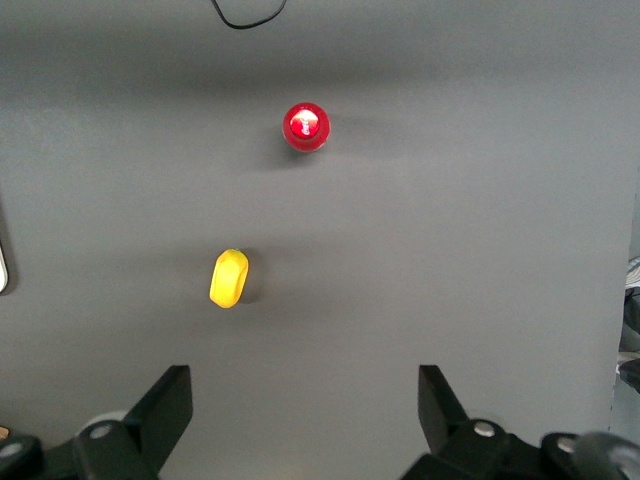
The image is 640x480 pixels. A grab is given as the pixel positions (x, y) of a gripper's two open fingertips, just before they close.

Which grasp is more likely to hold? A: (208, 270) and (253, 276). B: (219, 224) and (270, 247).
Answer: A

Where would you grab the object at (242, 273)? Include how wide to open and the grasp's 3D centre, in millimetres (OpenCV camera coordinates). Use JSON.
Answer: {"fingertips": [[209, 270], [251, 279]], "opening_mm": 60, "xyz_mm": [-132, 49, 544]}

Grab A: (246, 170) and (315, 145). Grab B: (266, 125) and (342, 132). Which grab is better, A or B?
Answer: B

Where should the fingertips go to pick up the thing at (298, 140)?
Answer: [[272, 130], [337, 127]]

